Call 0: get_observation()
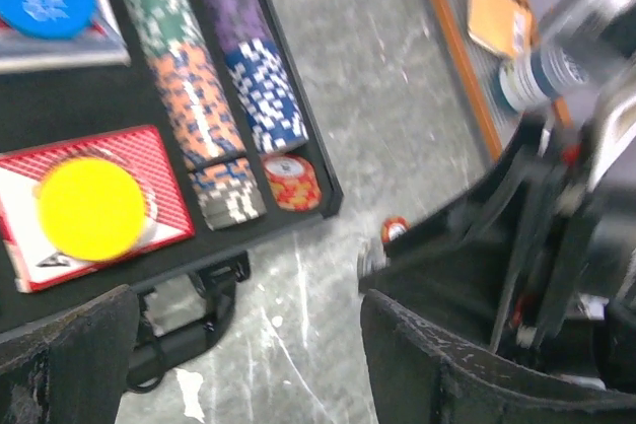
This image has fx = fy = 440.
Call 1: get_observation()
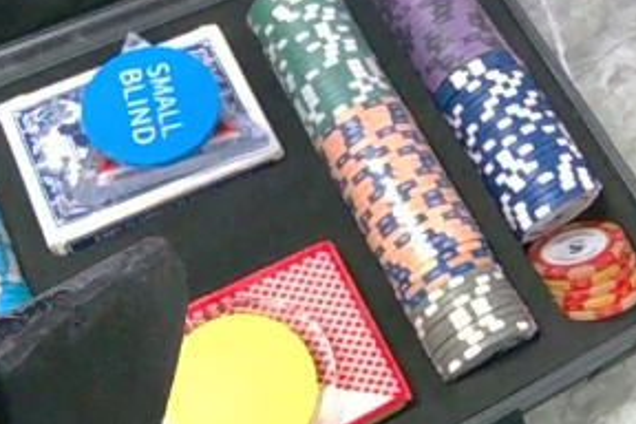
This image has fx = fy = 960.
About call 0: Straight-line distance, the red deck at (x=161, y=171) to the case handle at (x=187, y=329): 10 centimeters.
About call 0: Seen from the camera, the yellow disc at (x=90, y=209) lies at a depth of 21 centimeters.
